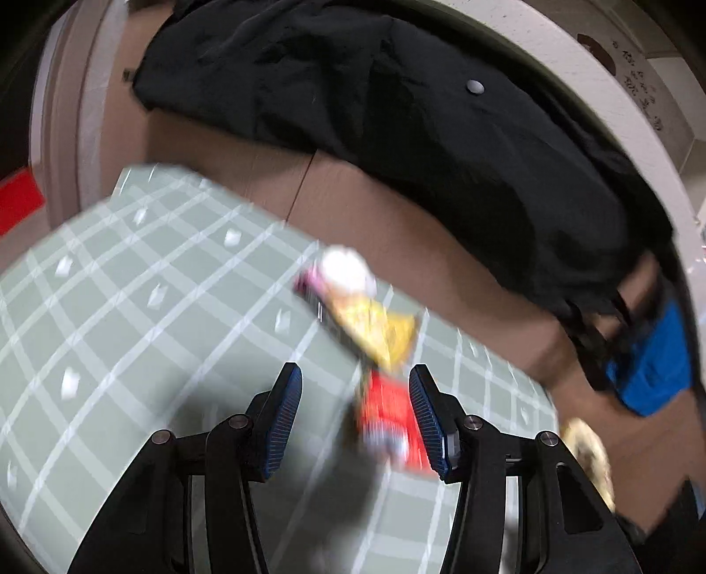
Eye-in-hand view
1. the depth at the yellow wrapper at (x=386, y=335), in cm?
20.0 cm, roughly.
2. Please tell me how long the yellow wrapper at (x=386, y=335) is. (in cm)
Approximately 6.5 cm.
